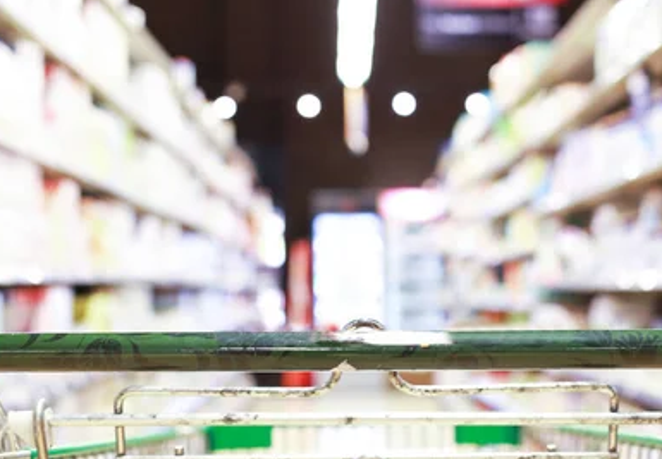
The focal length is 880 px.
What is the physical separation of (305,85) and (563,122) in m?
6.17

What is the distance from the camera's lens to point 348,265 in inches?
517

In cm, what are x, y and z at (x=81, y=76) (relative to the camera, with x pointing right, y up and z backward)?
(-109, 67, -392)

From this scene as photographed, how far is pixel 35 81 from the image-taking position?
330 cm

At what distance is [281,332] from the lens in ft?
3.50

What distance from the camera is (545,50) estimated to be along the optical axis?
5.68 m

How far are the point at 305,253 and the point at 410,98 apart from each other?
2862 millimetres

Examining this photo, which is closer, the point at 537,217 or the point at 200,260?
the point at 537,217

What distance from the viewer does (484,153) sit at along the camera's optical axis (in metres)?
7.77

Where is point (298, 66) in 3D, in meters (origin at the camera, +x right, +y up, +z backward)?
(-0.37, 1.89, -10.29)

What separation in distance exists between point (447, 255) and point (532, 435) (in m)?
8.88

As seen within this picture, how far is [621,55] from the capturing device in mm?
3829

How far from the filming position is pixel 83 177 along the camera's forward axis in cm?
389

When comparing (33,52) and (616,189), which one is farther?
(616,189)

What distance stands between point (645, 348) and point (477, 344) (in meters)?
0.20

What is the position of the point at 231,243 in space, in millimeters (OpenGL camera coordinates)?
(-1070, -150, -9515)

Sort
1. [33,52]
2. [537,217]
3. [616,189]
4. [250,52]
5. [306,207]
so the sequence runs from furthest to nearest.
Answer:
[306,207] > [250,52] > [537,217] > [616,189] > [33,52]

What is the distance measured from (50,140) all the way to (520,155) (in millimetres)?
3710

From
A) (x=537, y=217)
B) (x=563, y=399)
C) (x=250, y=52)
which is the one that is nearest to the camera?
(x=563, y=399)

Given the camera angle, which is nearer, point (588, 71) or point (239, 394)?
point (239, 394)

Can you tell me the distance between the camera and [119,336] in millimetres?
1044

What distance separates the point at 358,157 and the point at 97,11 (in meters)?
8.46

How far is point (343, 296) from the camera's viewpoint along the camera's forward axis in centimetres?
1317
